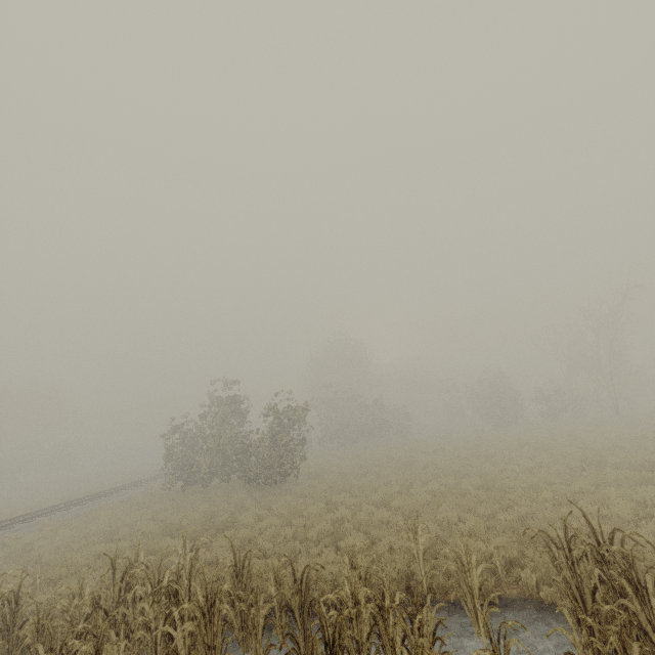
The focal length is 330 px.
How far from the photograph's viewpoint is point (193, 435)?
23719 millimetres

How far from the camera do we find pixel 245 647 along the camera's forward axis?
5.87 meters

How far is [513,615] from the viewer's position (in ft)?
19.3

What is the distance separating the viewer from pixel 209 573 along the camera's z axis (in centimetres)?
803

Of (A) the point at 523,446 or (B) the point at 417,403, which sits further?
(B) the point at 417,403

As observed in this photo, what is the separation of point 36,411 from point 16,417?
363cm

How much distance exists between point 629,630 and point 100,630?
6.85m

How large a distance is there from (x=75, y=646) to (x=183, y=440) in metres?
20.7

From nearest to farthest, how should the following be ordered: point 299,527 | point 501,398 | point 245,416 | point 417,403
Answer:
1. point 299,527
2. point 245,416
3. point 501,398
4. point 417,403

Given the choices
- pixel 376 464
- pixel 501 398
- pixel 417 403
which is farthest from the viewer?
pixel 417 403

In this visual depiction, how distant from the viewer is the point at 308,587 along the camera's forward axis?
5781mm

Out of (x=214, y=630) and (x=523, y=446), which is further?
(x=523, y=446)

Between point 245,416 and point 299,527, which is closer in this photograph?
point 299,527

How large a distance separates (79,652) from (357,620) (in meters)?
3.60

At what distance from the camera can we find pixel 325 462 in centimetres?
2689

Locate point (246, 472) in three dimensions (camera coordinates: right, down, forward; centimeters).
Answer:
(-489, 871, 1969)

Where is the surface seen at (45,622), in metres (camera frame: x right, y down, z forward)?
(-4.08, 4.27, 4.73)

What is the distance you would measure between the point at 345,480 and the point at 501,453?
31.4 ft

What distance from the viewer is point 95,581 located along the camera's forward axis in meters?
8.80
